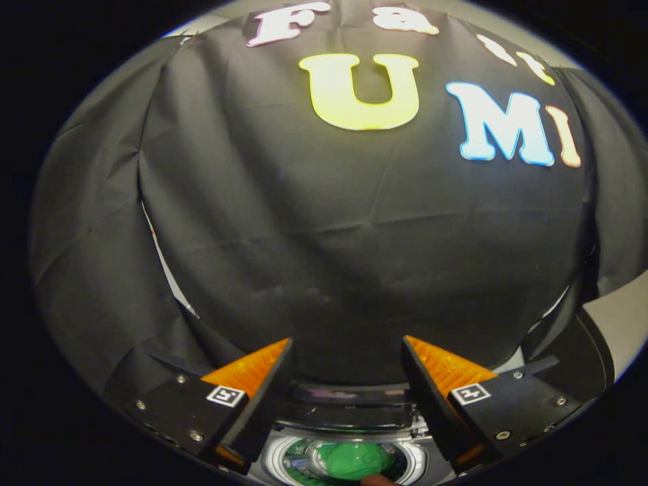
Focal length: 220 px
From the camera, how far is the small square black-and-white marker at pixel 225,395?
2.6 inches.

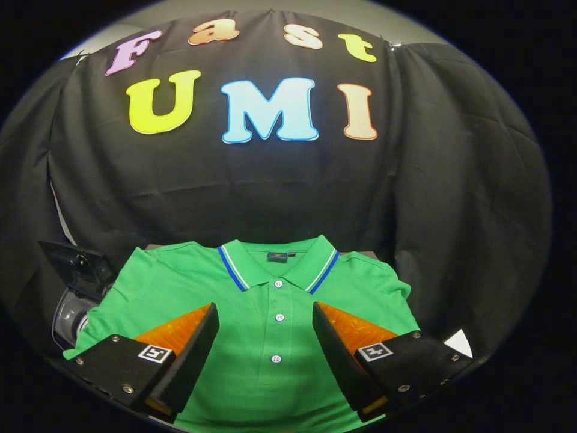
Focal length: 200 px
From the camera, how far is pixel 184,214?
28.7 inches.

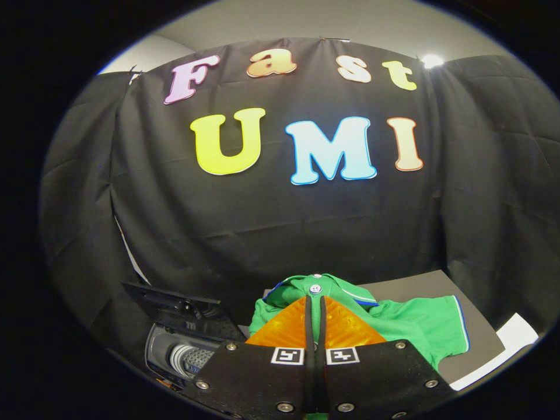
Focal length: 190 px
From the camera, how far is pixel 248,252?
32.7 inches.

